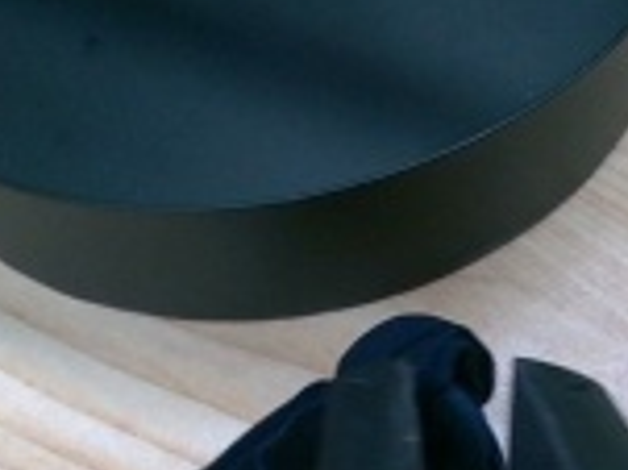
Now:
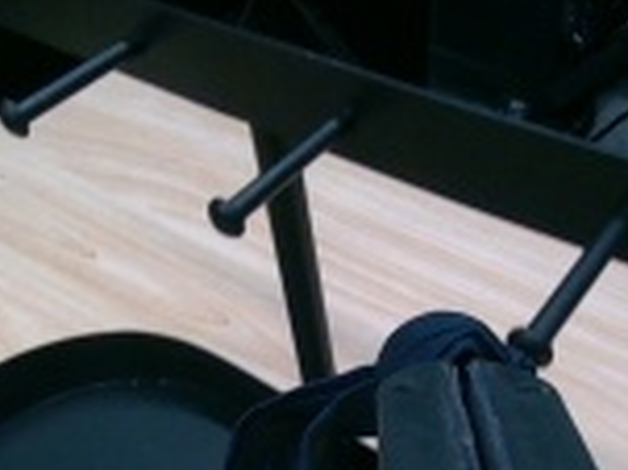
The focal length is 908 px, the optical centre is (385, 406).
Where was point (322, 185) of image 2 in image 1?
out of view
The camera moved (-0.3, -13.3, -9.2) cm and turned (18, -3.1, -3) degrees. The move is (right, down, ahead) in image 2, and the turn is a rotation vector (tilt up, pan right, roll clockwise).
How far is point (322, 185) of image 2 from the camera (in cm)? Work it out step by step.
Same point in image 1: out of view, so can't triangulate
Depth by eye ≈ 50.6 cm
